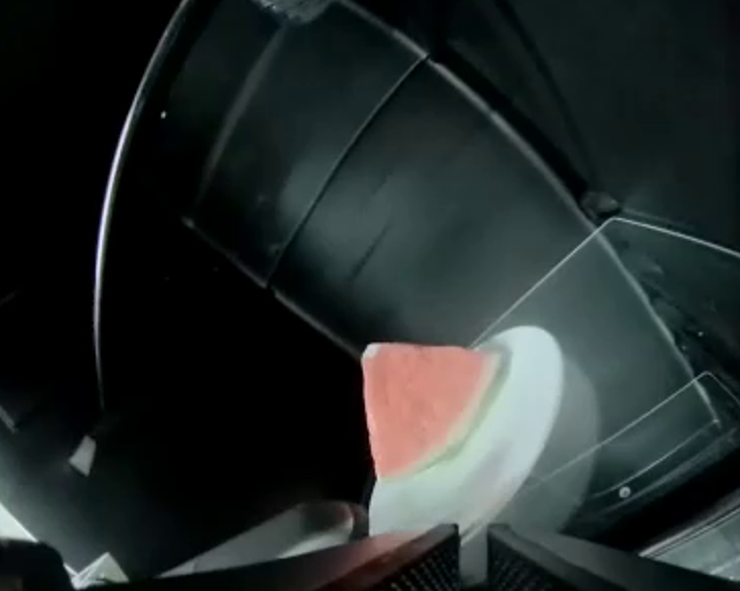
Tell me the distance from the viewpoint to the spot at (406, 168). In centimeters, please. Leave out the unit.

27.9

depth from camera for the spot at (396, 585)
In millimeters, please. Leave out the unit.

60

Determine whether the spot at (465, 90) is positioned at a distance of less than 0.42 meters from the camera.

Yes

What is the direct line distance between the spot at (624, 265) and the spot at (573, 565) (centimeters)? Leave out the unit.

29.4

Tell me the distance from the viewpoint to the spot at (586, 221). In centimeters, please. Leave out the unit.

23.7

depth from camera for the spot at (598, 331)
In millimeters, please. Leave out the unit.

267

